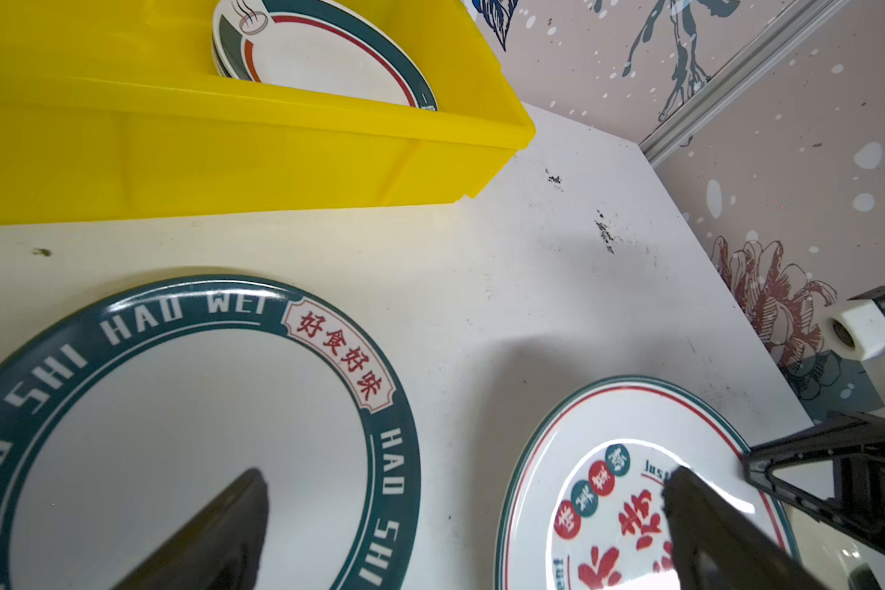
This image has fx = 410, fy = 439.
Operator: Measuring sideways from the lettered plate at (200, 377), which edge of the frame, right or left, could a ruler reach only in the longest distance?
Robot: Right
Operator: If this photo were rotated 360 degrees, which side would the lettered plate at (200, 377) be on, left or right?
Robot: Left
Operator: Gust hitting the yellow bin at (64, 107) on its centre-facing side: would it move right or left in the photo?
Robot: Left
